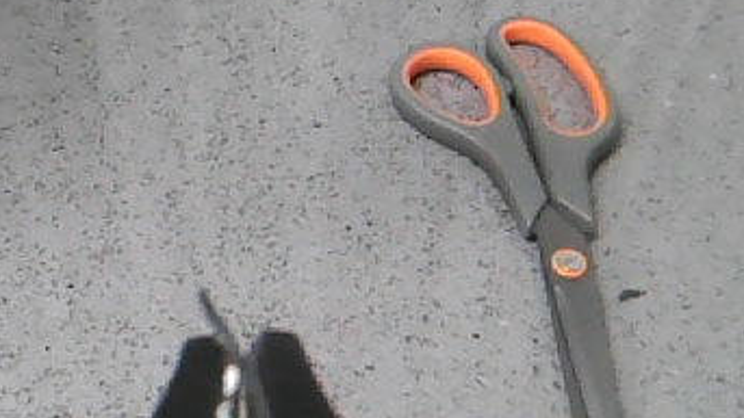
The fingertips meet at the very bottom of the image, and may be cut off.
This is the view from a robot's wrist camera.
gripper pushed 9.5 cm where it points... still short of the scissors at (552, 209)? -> Yes
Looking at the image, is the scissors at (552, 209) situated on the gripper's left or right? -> right
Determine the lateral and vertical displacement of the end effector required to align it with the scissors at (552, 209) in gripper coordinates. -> 10.2 cm to the right; 7.9 cm down
